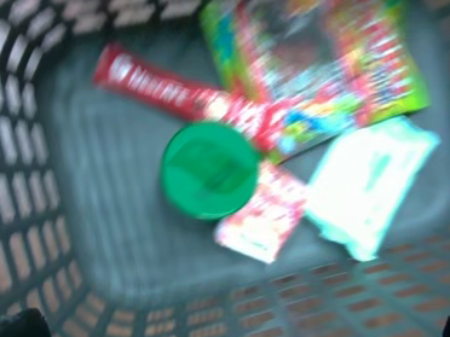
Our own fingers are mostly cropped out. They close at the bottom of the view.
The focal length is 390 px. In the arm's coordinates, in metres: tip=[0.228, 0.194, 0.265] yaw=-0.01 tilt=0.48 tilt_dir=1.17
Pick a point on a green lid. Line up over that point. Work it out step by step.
Green lid: at (211, 169)
Spot straight below the gripper: (194, 224)
Offset right in the image ≈ 0.007 m
Offset up in the image ≈ 0.045 m
Image right, in the arm's axes = (cos(yaw), sin(yaw)) = (cos(-0.01), sin(-0.01)) = (1.000, -0.010)
Image up, in the arm's axes = (-sin(yaw), cos(yaw)) = (0.010, 1.000)
Move = offset right * image right + offset up * image up = 0.007 * (1.000, -0.010) + 0.045 * (0.010, 1.000) = (0.007, 0.045) m
New position = tip + move = (0.228, 0.194) + (0.007, 0.045) = (0.235, 0.239) m
Length of the move = sqrt(0.007^2 + 0.045^2) = 0.046 m
Lined up to begin with (within 0.02 m)? 0.046 >= 0.02, so no
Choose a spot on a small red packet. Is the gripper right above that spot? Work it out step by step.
Small red packet: at (263, 210)
Spot straight below the gripper: (194, 224)
Offset right in the image ≈ 0.053 m
Offset up in the image ≈ 0.015 m
Image right, in the arm's axes = (cos(yaw), sin(yaw)) = (cos(-0.01), sin(-0.01)) = (1.000, -0.010)
Image up, in the arm's axes = (-sin(yaw), cos(yaw)) = (0.010, 1.000)
Move = offset right * image right + offset up * image up = 0.053 * (1.000, -0.010) + 0.015 * (0.010, 1.000) = (0.053, 0.014) m
New position = tip + move = (0.228, 0.194) + (0.053, 0.014) = (0.281, 0.208) m
Length of the move = sqrt(0.053^2 + 0.014^2) = 0.055 m
Lined up (within 0.02 m)? 0.055 >= 0.02, so no
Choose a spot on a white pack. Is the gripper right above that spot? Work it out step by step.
White pack: at (371, 191)
Spot straight below the gripper: (194, 224)
Offset right in the image ≈ 0.150 m
Offset up in the image ≈ 0.030 m
Image right, in the arm's axes = (cos(yaw), sin(yaw)) = (cos(-0.01), sin(-0.01)) = (1.000, -0.010)
Image up, in the arm's axes = (-sin(yaw), cos(yaw)) = (0.010, 1.000)
Move = offset right * image right + offset up * image up = 0.150 * (1.000, -0.010) + 0.030 * (0.010, 1.000) = (0.150, 0.028) m
New position = tip + move = (0.228, 0.194) + (0.150, 0.028) = (0.378, 0.222) m
Length of the move = sqrt(0.150^2 + 0.028^2) = 0.153 m
Lined up (within 0.02 m)? 0.153 >= 0.02, so no
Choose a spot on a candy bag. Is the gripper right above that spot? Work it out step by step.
Candy bag: at (341, 58)
Spot straight below the gripper: (194, 224)
Offset right in the image ≈ 0.116 m
Offset up in the image ≈ 0.139 m
Image right, in the arm's axes = (cos(yaw), sin(yaw)) = (cos(-0.01), sin(-0.01)) = (1.000, -0.010)
Image up, in the arm's axes = (-sin(yaw), cos(yaw)) = (0.010, 1.000)
Move = offset right * image right + offset up * image up = 0.116 * (1.000, -0.010) + 0.139 * (0.010, 1.000) = (0.117, 0.138) m
New position = tip + move = (0.228, 0.194) + (0.117, 0.138) = (0.345, 0.332) m
Length of the move = sqrt(0.117^2 + 0.138^2) = 0.181 m
Lined up (within 0.02 m)? 0.181 >= 0.02, so no
